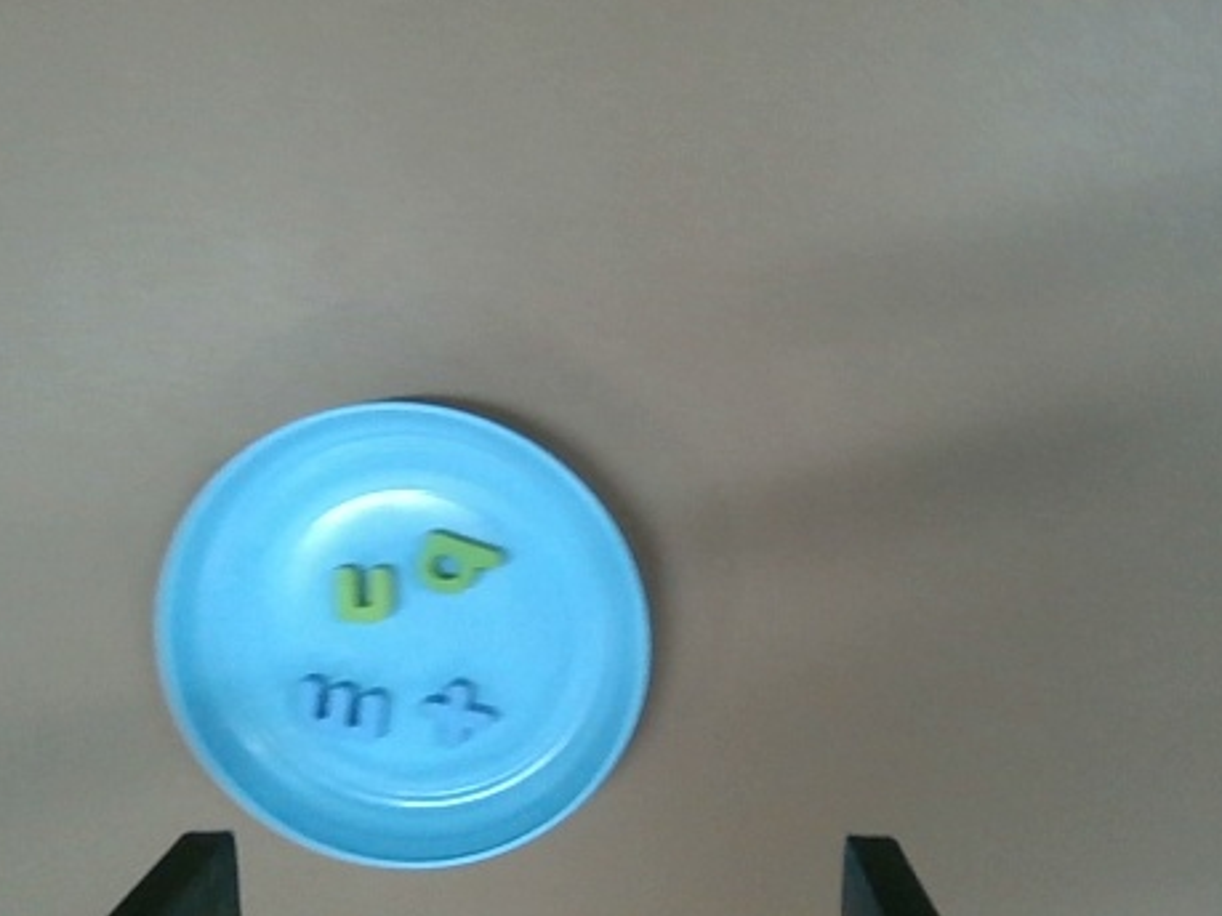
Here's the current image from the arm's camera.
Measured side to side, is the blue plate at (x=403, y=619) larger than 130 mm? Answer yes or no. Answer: Yes
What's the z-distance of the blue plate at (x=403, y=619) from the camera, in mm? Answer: About 441 mm
